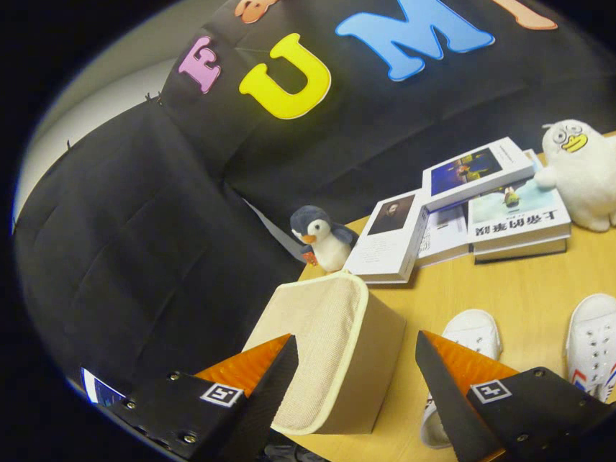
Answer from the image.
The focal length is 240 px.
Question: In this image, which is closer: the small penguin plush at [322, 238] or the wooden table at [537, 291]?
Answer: wooden table

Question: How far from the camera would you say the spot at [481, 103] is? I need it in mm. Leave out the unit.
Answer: 398

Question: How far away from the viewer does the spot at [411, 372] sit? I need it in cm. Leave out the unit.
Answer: 27.2

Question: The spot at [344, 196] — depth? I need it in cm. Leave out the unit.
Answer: 89.3

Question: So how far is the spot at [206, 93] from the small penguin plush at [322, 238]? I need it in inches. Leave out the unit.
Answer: 38.7

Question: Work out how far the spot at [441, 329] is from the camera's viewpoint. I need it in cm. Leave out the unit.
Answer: 29.4

